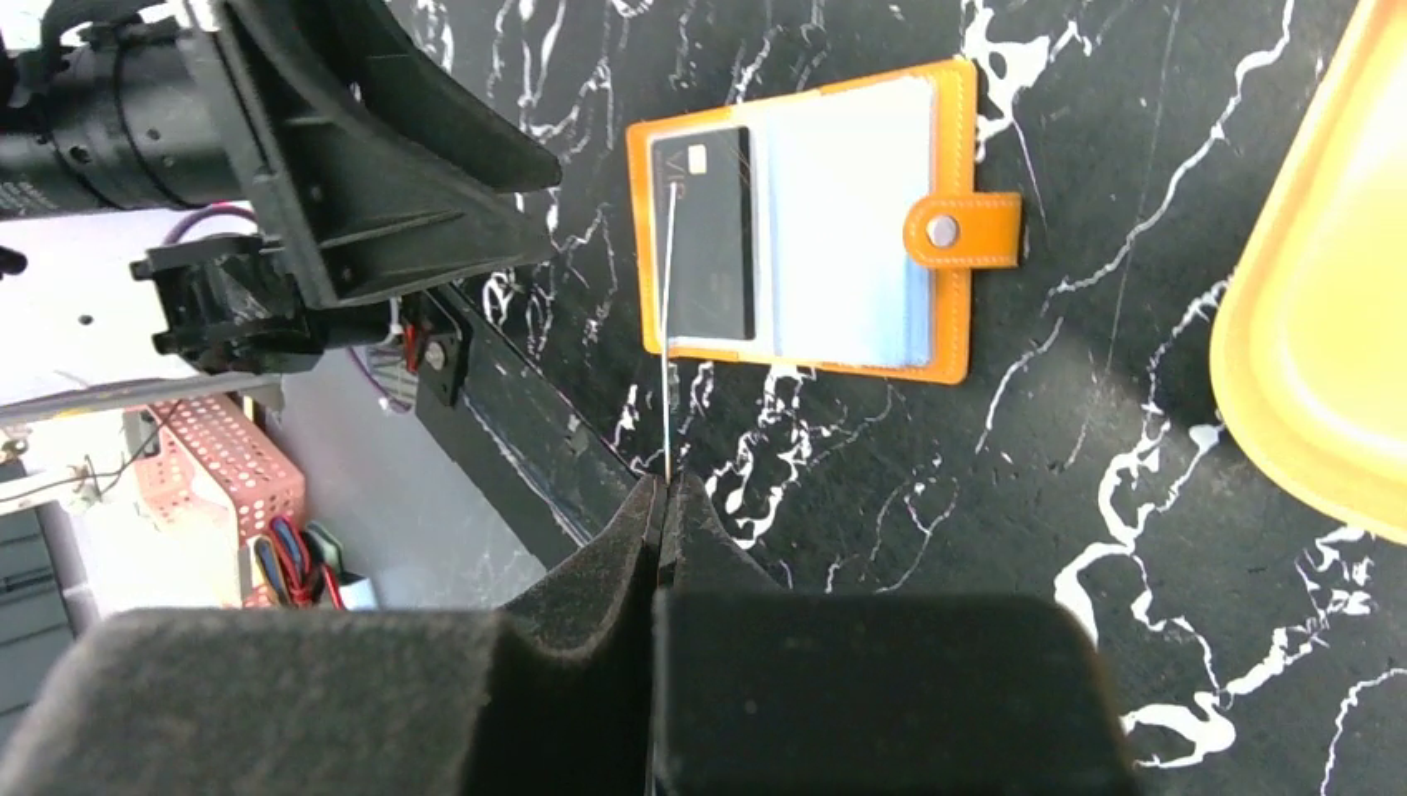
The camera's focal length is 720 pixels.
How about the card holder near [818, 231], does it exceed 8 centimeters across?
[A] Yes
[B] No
A
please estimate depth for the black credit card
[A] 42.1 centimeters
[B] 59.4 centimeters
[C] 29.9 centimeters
C
